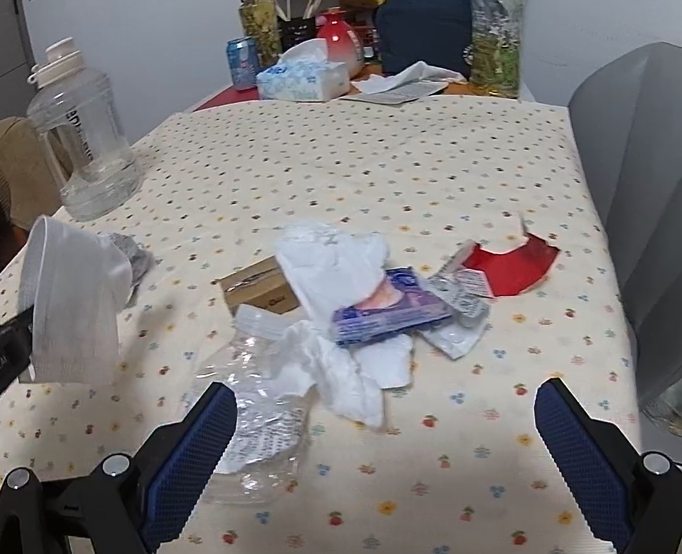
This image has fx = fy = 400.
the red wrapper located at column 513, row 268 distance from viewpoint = 27.5 cm
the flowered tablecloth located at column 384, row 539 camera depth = 15.8 cm
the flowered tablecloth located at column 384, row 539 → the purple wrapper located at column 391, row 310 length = 12.3 cm
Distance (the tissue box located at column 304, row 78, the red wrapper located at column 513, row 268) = 47.6 cm
